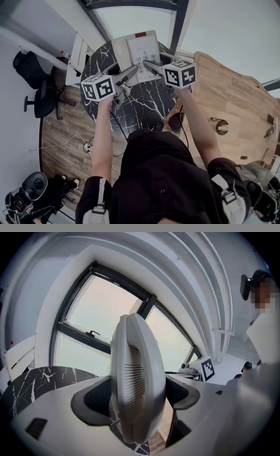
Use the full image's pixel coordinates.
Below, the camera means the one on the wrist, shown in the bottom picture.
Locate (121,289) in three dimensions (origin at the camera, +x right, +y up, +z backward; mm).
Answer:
(-214, 667, -649)

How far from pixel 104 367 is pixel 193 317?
146.5cm

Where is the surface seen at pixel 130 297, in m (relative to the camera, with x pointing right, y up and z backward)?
(-0.112, 0.576, -0.719)

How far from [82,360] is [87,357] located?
0.291 ft

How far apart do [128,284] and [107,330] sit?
60.4 centimetres

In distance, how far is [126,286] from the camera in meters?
0.612

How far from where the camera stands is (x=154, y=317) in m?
0.924

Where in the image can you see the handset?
[136,381]

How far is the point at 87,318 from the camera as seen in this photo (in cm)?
62.7

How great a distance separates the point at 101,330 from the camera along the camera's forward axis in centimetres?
71.8

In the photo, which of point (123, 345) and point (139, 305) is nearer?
point (123, 345)

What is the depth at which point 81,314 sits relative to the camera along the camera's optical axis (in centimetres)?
58.4

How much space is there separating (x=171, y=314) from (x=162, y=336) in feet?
1.296

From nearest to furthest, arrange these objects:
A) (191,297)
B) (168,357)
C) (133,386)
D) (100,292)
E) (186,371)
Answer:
1. (133,386)
2. (186,371)
3. (100,292)
4. (191,297)
5. (168,357)

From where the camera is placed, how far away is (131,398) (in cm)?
8.6

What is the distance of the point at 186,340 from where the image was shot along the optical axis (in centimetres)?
133.7

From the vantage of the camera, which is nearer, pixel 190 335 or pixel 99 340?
pixel 99 340

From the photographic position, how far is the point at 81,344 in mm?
642
